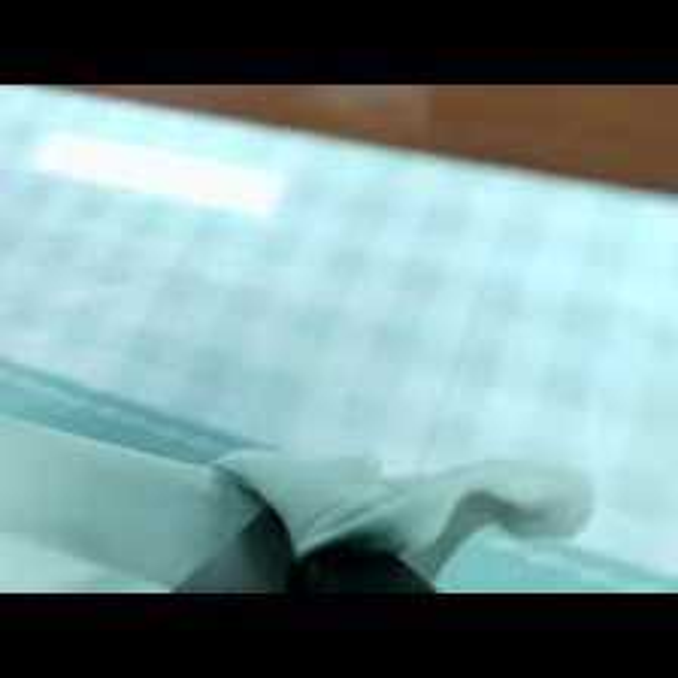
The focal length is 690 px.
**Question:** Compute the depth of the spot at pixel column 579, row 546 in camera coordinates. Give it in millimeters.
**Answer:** 532 millimeters.

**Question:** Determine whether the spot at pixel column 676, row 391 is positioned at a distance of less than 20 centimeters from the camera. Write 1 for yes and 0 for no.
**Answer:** 0

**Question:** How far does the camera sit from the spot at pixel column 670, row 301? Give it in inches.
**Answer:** 24.1 inches.

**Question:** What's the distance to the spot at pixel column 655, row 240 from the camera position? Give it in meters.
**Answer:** 0.628 meters.

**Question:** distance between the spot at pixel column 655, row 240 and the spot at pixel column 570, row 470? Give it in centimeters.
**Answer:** 23.4 centimeters.

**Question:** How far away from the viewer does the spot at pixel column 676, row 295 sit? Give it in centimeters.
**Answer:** 61.3 centimeters.

